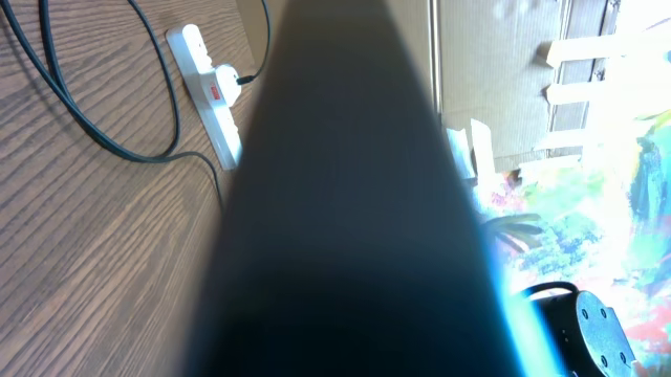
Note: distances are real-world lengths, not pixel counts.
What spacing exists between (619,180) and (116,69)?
1.34 meters

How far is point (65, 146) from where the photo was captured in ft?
0.81

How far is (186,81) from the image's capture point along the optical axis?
1.465ft

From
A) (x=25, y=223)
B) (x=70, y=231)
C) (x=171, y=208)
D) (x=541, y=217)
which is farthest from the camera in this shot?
(x=541, y=217)

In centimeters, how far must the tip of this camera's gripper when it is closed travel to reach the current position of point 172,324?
30.7

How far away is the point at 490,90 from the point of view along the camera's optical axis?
0.90 m

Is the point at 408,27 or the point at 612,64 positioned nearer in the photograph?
the point at 408,27

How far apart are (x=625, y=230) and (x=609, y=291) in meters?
0.33

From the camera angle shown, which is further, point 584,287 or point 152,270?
point 584,287

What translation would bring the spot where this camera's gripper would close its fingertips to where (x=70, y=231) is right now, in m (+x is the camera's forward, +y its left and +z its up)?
(0.145, 0.189, 0.003)

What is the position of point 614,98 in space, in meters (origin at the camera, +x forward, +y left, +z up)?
(0.923, -0.763, 0.247)

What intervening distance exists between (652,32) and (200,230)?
43.96 inches

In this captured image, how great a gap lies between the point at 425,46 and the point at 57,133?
79.1 centimetres

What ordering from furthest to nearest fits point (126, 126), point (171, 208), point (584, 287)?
point (584, 287) → point (171, 208) → point (126, 126)

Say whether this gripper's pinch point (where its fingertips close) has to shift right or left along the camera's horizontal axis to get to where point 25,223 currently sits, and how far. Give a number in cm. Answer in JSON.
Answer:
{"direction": "left", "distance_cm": 19.3}

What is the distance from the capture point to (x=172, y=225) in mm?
365

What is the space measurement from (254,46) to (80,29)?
56.0cm

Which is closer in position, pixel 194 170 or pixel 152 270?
pixel 152 270

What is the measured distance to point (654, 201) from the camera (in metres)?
1.11

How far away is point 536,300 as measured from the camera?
0.776 feet

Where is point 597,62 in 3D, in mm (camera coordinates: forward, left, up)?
(867, -671, 327)

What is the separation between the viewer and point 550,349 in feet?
0.71

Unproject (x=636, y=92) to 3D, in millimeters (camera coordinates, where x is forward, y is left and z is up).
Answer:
(912, -813, 261)

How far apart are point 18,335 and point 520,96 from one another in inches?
41.15

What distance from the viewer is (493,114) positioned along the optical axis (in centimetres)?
94.0

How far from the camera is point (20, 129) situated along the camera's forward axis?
0.713ft

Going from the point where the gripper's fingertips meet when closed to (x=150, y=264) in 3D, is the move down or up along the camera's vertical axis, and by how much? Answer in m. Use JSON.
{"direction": "down", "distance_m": 0.038}
